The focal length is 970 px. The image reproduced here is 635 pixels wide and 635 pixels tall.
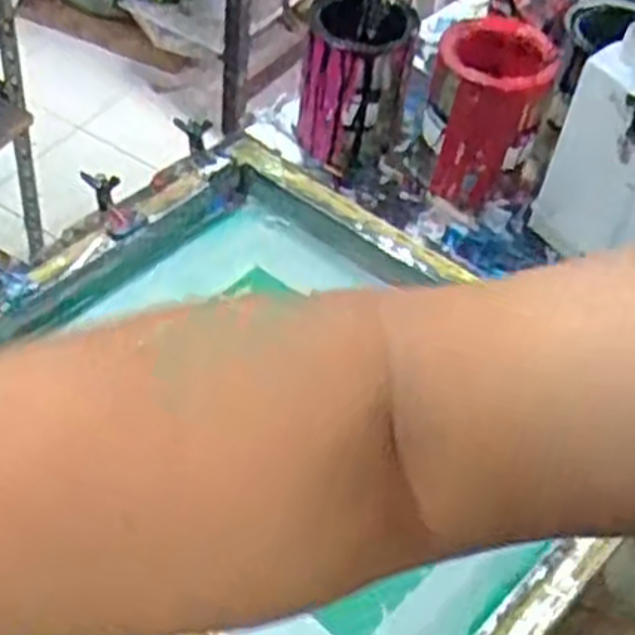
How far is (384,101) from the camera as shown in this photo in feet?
3.205

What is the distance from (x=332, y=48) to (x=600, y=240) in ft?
1.036

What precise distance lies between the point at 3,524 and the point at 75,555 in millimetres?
19

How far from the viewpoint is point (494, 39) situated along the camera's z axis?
0.896 m

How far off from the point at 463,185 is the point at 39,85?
5.292 ft

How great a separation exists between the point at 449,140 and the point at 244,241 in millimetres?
226

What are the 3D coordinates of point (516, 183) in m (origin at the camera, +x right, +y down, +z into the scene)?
(0.199, -0.134, 0.982)

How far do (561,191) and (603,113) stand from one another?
0.113 m

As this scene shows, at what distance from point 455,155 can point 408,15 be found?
0.485 feet

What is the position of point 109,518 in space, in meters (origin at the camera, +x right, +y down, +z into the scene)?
(-0.047, 0.045, 0.218)

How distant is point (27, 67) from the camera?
7.520 feet

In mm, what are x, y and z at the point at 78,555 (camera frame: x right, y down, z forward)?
(-53, 52, 212)

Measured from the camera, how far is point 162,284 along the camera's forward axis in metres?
0.888

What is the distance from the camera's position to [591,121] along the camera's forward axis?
818 mm

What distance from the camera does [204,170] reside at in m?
0.921

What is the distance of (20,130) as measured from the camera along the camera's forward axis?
160.5cm

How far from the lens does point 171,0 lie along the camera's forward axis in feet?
7.345

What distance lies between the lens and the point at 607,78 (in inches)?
30.95
